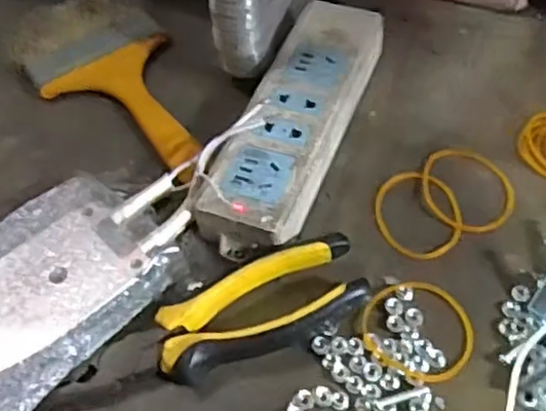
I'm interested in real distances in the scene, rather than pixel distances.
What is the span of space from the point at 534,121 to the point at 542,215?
0.229 feet

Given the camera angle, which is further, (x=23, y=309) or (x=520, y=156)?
(x=520, y=156)

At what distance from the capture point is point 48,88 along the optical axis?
0.440 m

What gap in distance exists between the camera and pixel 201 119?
43.0 cm

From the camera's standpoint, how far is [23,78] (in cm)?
44.7

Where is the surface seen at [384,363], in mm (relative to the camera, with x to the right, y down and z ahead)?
(55, 78, 324)

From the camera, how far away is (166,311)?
0.333 m

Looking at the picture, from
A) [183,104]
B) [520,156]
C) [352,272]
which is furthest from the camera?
[183,104]

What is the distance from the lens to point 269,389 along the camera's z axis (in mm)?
322

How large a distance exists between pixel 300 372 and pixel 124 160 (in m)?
0.177

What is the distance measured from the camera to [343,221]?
37.4 cm

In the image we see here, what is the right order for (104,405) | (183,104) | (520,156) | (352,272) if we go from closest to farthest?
(104,405), (352,272), (520,156), (183,104)

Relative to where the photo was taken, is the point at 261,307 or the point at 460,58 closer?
the point at 261,307

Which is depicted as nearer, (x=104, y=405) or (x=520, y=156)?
(x=104, y=405)

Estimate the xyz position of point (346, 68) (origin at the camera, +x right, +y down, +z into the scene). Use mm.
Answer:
(45, -84, 402)

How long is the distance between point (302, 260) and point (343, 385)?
0.065 m

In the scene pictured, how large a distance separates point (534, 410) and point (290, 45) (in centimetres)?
25.4

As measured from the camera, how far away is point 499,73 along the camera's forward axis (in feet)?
1.418

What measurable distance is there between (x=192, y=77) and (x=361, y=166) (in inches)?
5.45

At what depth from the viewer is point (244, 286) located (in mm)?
340

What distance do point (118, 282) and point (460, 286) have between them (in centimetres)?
17.8

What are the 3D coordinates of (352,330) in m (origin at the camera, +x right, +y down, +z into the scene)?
(0.041, 0.064, 0.337)

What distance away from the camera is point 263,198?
35.1 cm
